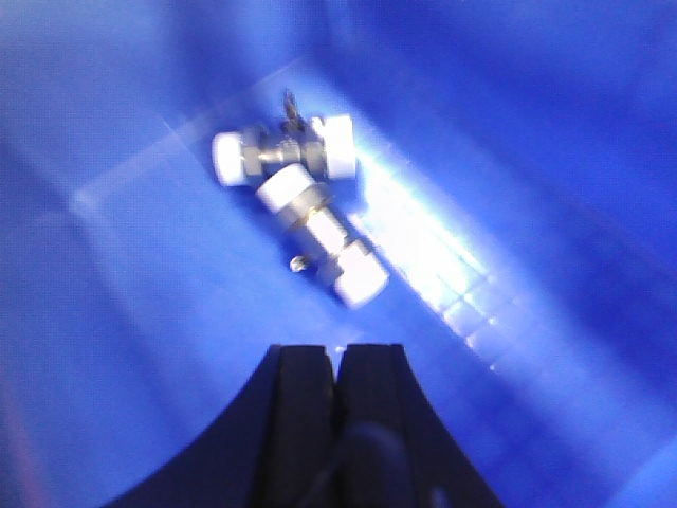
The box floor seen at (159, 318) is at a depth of 32.8 centimetres.
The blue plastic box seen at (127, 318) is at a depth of 32.5 centimetres.
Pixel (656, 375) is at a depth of 27.8 centimetres.
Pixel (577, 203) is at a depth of 33.0 centimetres.
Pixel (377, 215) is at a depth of 35.4 centimetres.
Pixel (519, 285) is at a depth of 31.6 centimetres.
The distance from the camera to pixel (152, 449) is 24.5 centimetres.
